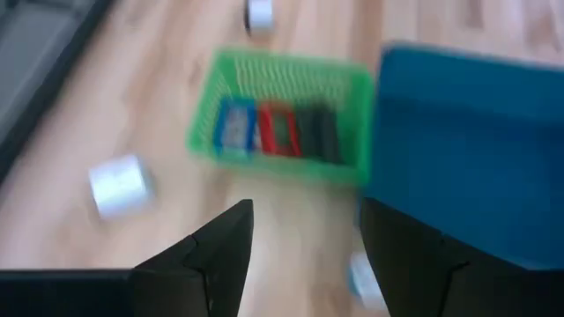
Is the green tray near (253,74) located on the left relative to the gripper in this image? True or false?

True.

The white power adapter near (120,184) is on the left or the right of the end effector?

left

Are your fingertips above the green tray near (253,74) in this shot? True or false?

False.

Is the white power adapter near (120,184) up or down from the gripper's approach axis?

down

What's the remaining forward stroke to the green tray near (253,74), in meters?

0.210

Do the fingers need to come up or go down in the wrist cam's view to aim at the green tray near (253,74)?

up

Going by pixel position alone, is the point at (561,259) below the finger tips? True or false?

True.

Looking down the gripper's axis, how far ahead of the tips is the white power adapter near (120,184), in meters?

0.141

